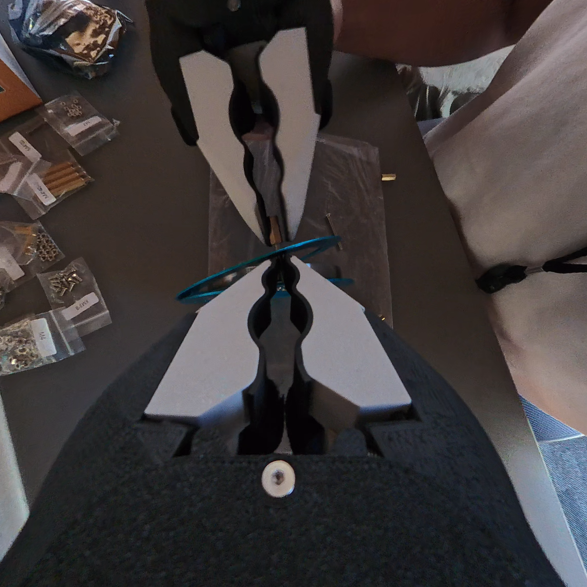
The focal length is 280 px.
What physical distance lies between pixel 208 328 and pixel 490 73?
0.585 meters

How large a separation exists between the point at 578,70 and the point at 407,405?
0.283 metres

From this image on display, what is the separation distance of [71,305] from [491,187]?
391 mm

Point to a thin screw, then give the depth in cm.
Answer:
[330, 224], 27.4 cm

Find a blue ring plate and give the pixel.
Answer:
(311, 243)

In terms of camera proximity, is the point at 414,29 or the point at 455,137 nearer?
the point at 414,29

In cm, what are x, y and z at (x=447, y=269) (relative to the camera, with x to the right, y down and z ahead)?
(15.8, -2.5, 29.2)

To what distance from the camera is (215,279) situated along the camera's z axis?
153 millimetres

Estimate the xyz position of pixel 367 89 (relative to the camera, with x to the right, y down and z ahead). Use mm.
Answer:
(79, -223, 299)

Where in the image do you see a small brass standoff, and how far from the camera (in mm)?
[275,230], 149 mm

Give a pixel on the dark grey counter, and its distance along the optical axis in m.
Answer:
[147,177], 0.252 m

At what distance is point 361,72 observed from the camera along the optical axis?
0.985 feet

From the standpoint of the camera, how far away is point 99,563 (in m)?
0.041

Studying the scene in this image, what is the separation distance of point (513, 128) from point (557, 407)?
0.837 feet

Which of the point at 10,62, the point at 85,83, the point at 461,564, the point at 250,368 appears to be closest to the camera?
the point at 461,564

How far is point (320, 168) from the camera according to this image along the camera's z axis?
28.0cm

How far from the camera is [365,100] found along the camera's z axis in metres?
0.297

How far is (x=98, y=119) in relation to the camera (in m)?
0.246

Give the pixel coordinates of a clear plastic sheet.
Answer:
(355, 184)

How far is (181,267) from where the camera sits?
24.9 centimetres

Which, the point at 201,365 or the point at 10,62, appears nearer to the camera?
the point at 201,365

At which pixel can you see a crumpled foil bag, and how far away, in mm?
(71,33), 235 mm

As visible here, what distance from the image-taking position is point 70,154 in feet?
0.792
